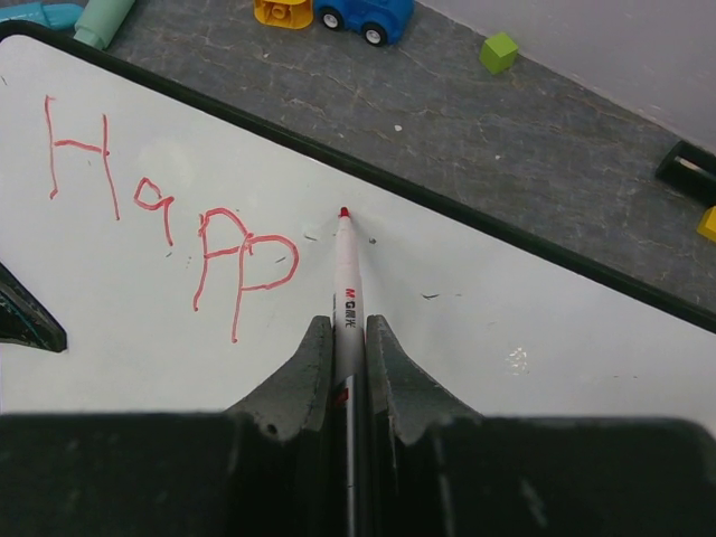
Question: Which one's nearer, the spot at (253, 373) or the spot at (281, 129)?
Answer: Pretty sure it's the spot at (281, 129).

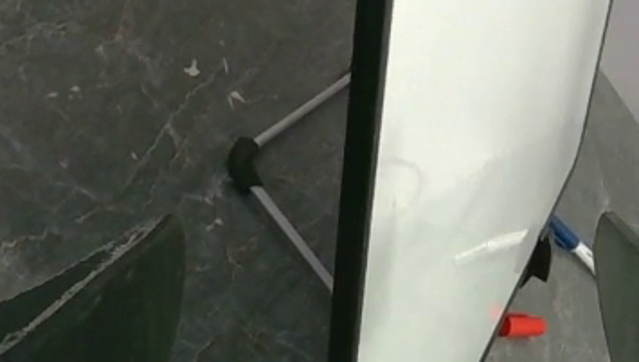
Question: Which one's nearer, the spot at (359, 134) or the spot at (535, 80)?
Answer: Pretty sure it's the spot at (359, 134).

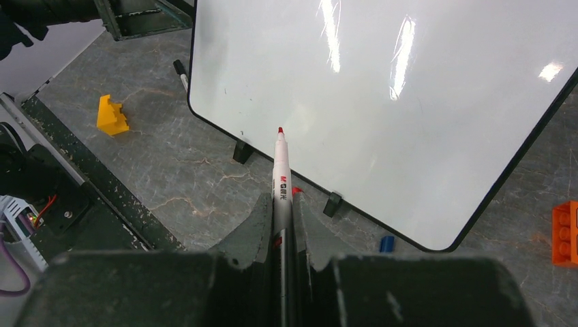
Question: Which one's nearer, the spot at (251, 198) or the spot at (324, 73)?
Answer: Pretty sure it's the spot at (324, 73).

